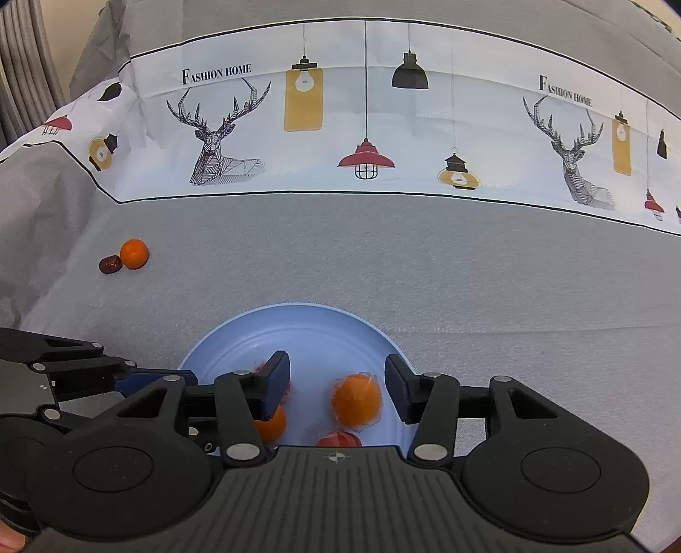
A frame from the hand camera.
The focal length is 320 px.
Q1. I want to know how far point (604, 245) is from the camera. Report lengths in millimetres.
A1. Approximately 347 millimetres.

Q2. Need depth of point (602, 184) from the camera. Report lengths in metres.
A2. Approximately 0.417 metres.

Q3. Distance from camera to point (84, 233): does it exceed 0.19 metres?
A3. yes

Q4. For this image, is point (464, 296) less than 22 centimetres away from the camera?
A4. no

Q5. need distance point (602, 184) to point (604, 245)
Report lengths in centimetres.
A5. roughly 17.5 centimetres

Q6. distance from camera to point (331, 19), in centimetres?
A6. 37.7 centimetres.

